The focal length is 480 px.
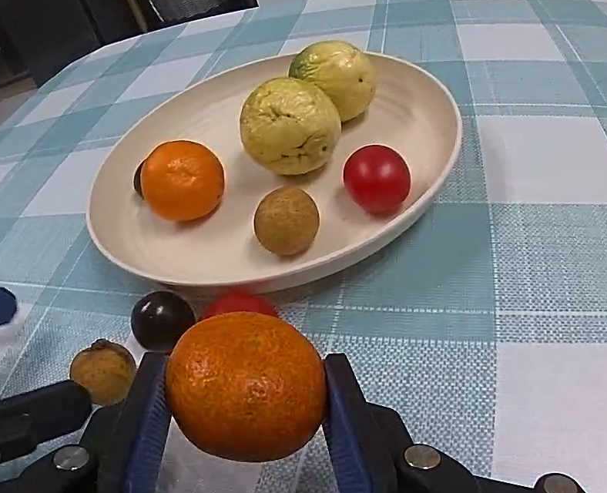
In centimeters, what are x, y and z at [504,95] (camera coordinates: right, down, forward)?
(12.6, -9.2, 26.4)

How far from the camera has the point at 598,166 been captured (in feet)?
0.67

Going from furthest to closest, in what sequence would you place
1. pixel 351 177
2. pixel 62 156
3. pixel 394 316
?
pixel 62 156 > pixel 351 177 > pixel 394 316

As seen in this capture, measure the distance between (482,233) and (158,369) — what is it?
5.79 inches

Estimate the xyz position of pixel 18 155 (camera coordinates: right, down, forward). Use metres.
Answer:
(-0.268, -0.089, 0.384)

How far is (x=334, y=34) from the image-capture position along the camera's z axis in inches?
15.09

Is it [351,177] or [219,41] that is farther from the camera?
[219,41]

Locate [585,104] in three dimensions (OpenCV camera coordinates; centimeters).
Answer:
(17.4, -8.5, 24.2)

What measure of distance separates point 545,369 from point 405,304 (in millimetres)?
60

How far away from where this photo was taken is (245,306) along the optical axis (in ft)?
0.52

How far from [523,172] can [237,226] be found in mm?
144

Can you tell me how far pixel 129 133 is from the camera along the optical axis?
0.903 ft

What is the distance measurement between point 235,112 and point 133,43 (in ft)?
1.08

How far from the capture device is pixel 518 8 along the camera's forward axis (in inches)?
14.16

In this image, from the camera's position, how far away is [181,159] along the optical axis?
0.21m

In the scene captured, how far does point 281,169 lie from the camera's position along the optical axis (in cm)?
22.5

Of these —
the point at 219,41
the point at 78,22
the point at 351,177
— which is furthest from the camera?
the point at 78,22

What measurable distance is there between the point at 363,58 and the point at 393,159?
0.08 m

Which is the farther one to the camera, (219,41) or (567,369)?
(219,41)

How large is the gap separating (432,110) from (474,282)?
0.10 m

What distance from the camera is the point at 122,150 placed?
26.9cm

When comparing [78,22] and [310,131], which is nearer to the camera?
[310,131]

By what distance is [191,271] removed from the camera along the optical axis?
0.21 meters
